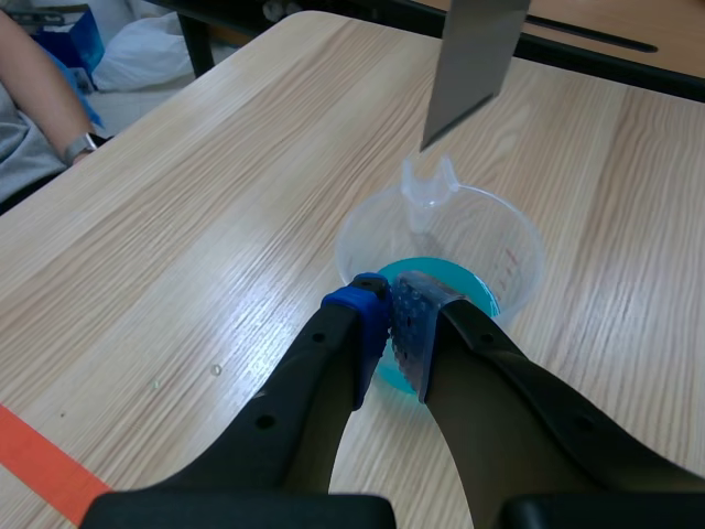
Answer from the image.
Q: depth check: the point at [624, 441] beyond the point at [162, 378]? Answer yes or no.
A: no
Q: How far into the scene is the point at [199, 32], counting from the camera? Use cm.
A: about 123.4 centimetres
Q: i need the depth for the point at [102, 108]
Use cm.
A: about 172.4 centimetres
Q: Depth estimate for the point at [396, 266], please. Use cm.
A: about 25.7 centimetres
